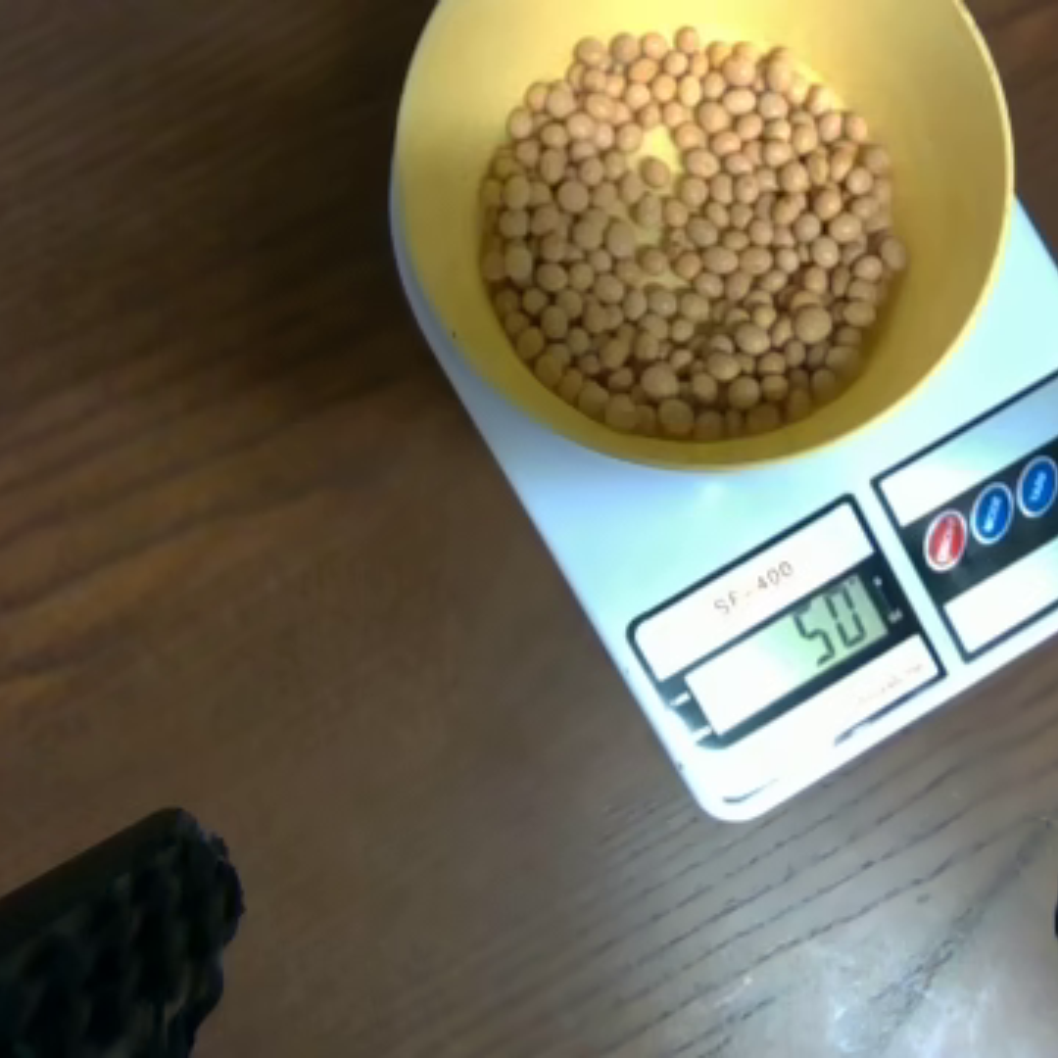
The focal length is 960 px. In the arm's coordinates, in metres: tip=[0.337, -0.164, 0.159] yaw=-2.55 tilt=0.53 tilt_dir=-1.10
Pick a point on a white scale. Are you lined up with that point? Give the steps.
White scale: at (586, 545)
Where the gripper would land: (609, 700)
Offset right in the picture ~ -0.007 m
Offset up in the picture ~ 0.041 m
Picture right, in the arm's axes = (cos(yaw), sin(yaw)) = (cos(-2.55), sin(-2.55)) = (-0.830, -0.558)
Picture up, in the arm's axes = (-sin(yaw), cos(yaw)) = (0.558, -0.830)
Move = offset right * picture right + offset up * picture up = -0.007 * (-0.830, -0.558) + 0.041 * (0.558, -0.830) = (0.029, -0.030) m
Goal = tip + move = (0.337, -0.164) + (0.029, -0.030) = (0.366, -0.194) m
Length of the move = sqrt(0.029**2 + (-0.030)**2) = 0.042 m
Lined up (within 0.02 m)? 0.042 >= 0.02, so no
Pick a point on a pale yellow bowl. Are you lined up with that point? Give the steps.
Pale yellow bowl: at (971, 177)
Where the gripper would land: (609, 700)
Offset right in the picture ~ 0.072 m
Offset up in the picture ~ 0.116 m
Picture right, in the arm's axes = (cos(yaw), sin(yaw)) = (cos(-2.55), sin(-2.55)) = (-0.830, -0.558)
Picture up, in the arm's axes = (-sin(yaw), cos(yaw)) = (0.558, -0.830)
Move = offset right * picture right + offset up * picture up = 0.072 * (-0.830, -0.558) + 0.116 * (0.558, -0.830) = (0.005, -0.136) m
Goal = tip + move = (0.337, -0.164) + (0.005, -0.136) = (0.342, -0.300) m
Length of the move = sqrt(0.005**2 + (-0.136)**2) = 0.136 m
Lined up (within 0.02 m)? 0.136 >= 0.02, so no
